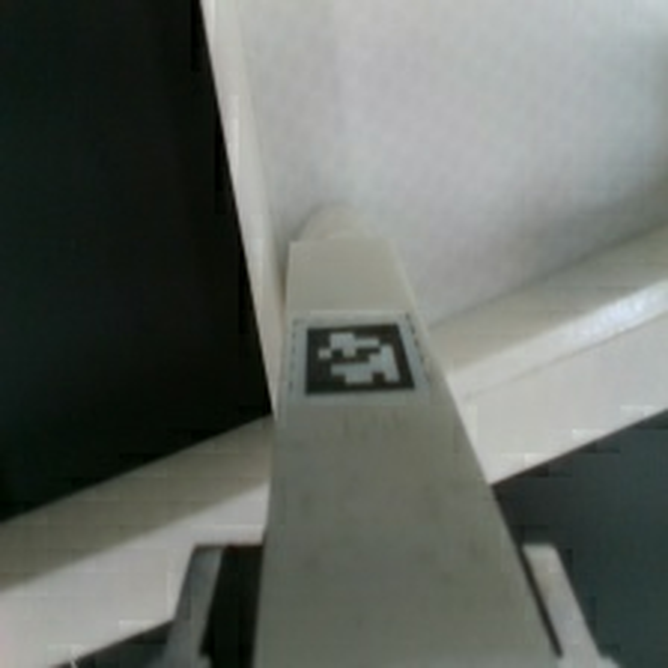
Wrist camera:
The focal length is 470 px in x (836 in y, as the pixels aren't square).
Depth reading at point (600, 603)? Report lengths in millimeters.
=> I'd estimate 213 mm.
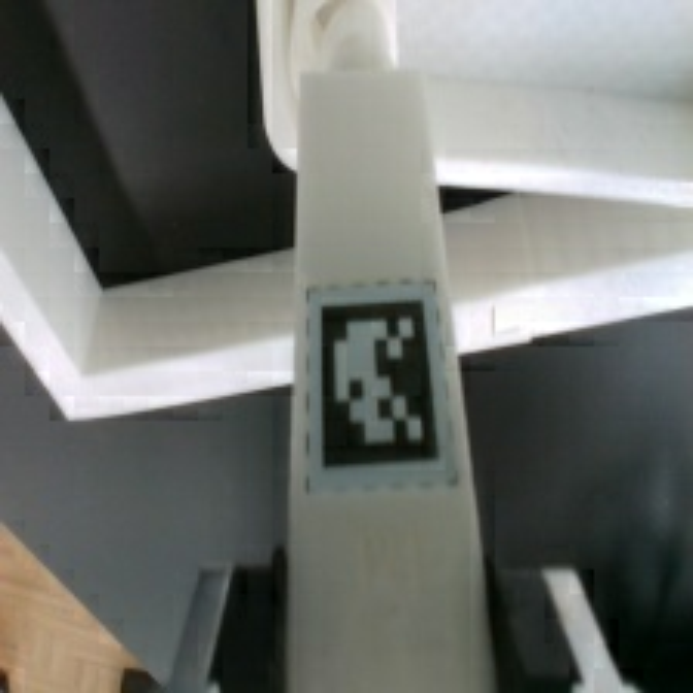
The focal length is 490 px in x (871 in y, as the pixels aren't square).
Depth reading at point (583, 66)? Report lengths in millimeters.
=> I'd estimate 178 mm.
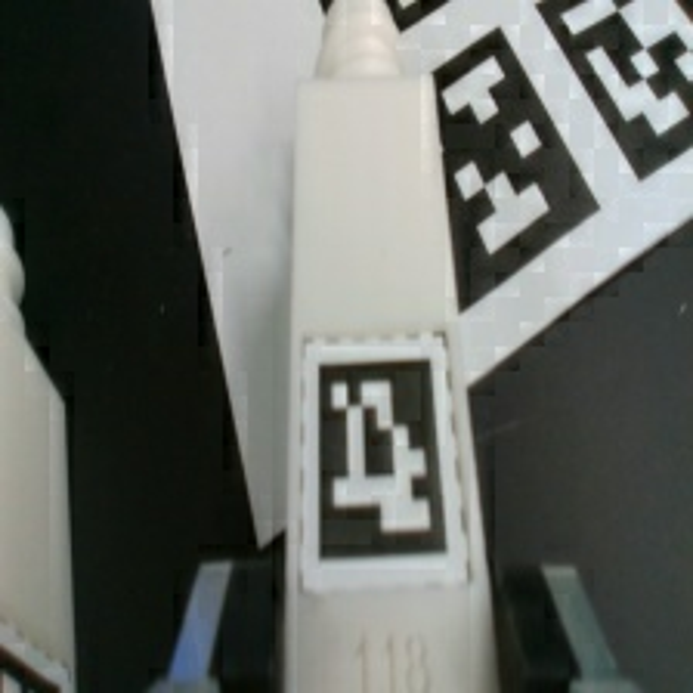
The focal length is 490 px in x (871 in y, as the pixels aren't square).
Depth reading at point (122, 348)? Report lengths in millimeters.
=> I'd estimate 124 mm.
